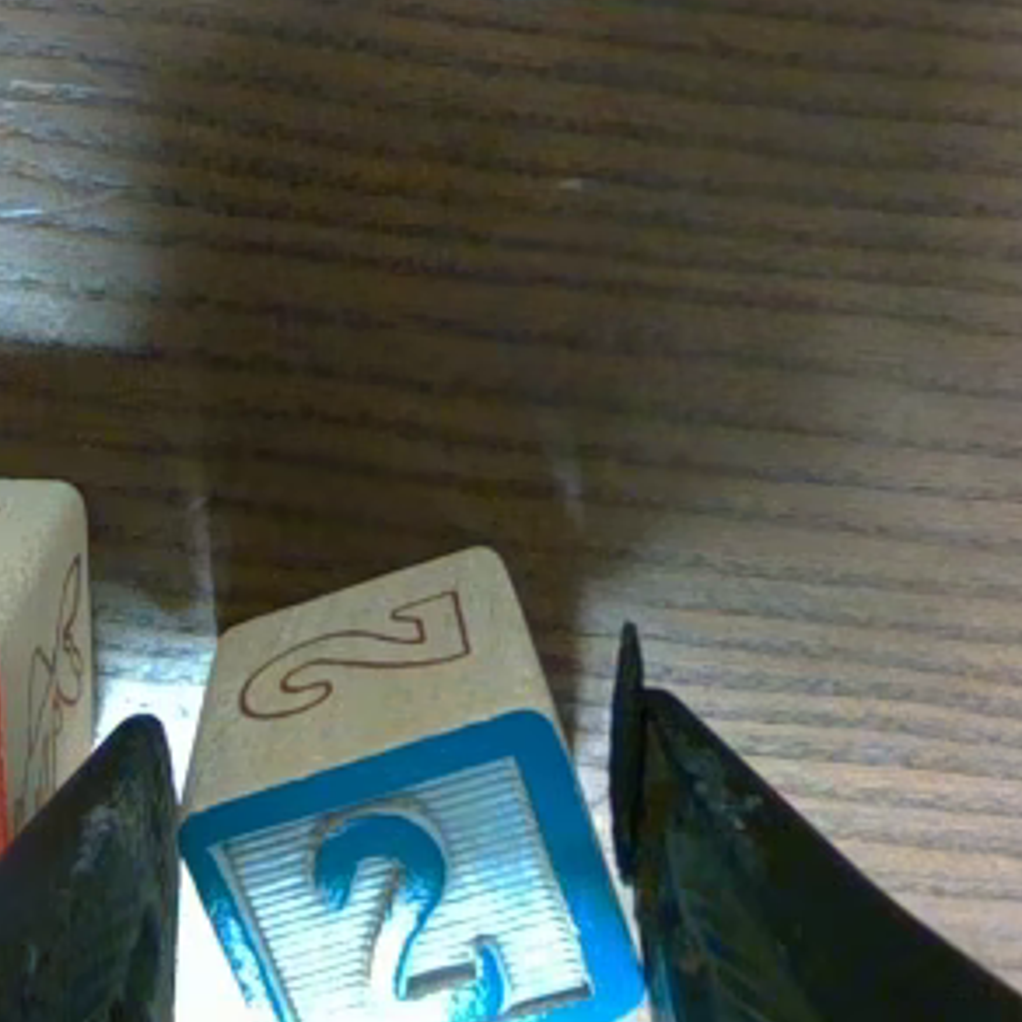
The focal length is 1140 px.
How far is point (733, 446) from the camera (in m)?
0.109
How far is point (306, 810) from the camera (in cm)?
8.3
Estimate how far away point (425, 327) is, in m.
0.105
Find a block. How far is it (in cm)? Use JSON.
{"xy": [390, 841], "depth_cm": 8.3}
